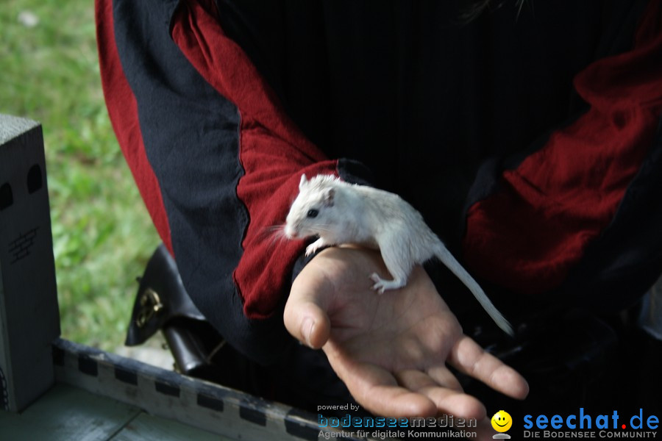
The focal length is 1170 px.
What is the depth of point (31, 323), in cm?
74.3
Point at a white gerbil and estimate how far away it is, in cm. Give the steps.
Pixel: (375, 231)
Opposite edges: (300, 192), (512, 328)
Size in the image = sqrt((512 - 300)^2 + (328 - 192)^2) = 252 px
Physical size: about 15.4 cm
Distance = focal length * physical size / size in the image = 1170 * 15.4 / 252 = 71.5 cm
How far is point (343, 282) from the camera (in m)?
0.676
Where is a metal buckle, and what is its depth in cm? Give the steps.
Pixel: (148, 306)
Opposite edges: (140, 327), (154, 290)
Size in the image = sqrt((154 - 140)^2 + (327 - 290)^2) = 40 px
Physical size: about 2.8 cm
Distance = focal length * physical size / size in the image = 1170 * 2.8 / 40 = 81.9 cm
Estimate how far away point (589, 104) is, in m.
0.822
